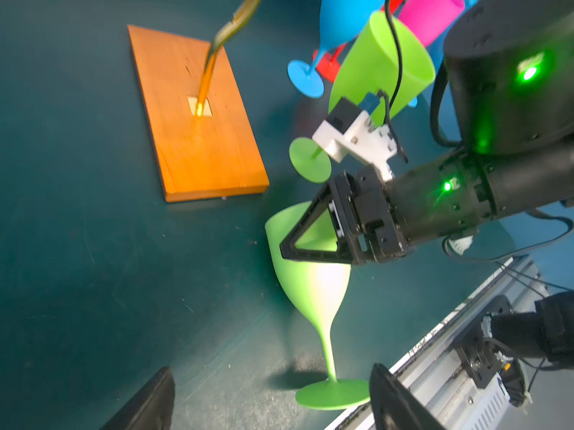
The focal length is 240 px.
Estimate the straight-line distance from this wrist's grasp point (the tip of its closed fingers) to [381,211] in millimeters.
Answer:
122

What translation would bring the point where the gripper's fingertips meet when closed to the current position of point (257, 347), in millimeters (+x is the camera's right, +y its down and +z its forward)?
(-23, 65, 142)

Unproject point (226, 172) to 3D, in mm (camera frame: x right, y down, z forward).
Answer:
(-69, -43, 273)

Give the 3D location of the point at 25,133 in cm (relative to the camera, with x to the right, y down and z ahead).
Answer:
(-23.8, -7.0, 21.3)

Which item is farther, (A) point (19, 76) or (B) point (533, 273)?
(B) point (533, 273)

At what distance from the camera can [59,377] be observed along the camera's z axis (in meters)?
0.157

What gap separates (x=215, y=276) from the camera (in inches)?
9.44

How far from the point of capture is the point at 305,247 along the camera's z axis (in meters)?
0.216

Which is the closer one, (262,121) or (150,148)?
(150,148)

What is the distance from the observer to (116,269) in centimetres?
20.2

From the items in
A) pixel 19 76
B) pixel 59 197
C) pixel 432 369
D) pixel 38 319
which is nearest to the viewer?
pixel 38 319

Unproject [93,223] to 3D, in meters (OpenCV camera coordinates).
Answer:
(-0.176, 0.007, 0.208)

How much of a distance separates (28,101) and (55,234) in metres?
0.130

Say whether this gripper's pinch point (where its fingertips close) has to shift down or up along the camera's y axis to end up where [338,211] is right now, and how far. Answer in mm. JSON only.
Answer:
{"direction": "up", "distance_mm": 61}

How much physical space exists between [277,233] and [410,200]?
0.122m

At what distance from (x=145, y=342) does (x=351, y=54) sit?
0.315m

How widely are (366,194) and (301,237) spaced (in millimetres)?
67

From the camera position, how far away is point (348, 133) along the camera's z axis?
0.735 ft

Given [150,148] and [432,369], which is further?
[432,369]

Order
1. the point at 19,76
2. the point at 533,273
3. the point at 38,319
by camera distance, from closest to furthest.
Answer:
the point at 38,319, the point at 19,76, the point at 533,273

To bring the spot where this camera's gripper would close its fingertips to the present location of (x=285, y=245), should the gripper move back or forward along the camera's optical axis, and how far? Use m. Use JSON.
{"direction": "forward", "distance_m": 0.128}

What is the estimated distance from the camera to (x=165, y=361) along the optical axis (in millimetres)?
191

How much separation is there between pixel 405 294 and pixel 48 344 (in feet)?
1.315

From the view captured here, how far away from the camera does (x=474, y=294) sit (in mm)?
435

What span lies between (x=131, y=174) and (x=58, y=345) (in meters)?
0.152

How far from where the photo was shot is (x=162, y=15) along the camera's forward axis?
350 millimetres

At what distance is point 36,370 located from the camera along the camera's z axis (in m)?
0.153
